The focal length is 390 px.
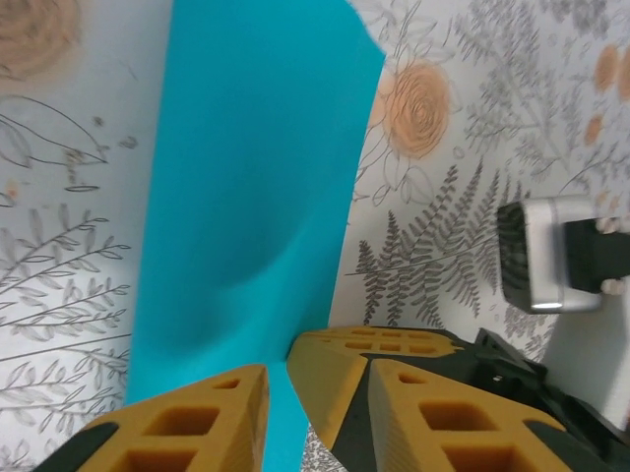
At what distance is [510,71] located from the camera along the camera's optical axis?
195 mm

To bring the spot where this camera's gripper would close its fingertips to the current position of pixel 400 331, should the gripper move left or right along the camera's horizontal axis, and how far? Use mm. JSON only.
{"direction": "right", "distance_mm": 37}

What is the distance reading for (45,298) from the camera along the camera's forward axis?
0.354 feet

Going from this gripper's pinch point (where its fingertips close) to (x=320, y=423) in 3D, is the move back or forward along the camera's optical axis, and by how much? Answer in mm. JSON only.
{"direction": "forward", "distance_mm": 42}

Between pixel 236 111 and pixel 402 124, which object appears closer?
pixel 236 111

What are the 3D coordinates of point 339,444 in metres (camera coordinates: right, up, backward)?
(0.010, -0.072, -0.133)

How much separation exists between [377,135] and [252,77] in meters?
0.059

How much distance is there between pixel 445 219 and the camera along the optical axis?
0.652 ft

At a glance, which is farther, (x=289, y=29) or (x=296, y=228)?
(x=296, y=228)

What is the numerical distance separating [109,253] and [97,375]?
0.133 feet

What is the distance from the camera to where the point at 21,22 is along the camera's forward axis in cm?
9.0

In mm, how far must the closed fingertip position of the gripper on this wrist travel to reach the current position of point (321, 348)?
53

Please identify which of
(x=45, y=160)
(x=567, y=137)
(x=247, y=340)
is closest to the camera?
(x=45, y=160)

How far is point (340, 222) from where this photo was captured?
0.524 ft

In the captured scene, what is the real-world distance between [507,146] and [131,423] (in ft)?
0.714

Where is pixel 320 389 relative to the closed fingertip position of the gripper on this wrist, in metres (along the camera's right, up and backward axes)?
(0.002, -0.021, -0.046)

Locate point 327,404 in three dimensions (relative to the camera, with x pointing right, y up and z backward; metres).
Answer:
(0.006, -0.059, -0.135)

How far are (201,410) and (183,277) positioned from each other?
0.063 meters

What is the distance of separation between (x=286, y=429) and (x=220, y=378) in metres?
0.110

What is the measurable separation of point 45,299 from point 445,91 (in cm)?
17.2

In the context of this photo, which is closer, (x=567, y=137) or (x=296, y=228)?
(x=296, y=228)

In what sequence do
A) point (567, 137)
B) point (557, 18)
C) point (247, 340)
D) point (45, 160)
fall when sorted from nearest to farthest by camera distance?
point (45, 160)
point (247, 340)
point (557, 18)
point (567, 137)

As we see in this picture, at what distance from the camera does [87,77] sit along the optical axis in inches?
3.92

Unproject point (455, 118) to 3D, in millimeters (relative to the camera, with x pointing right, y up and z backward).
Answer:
(68, 56, -182)

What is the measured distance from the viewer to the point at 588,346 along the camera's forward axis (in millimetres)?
131

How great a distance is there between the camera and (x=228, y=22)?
0.114 m

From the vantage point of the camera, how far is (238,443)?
64mm
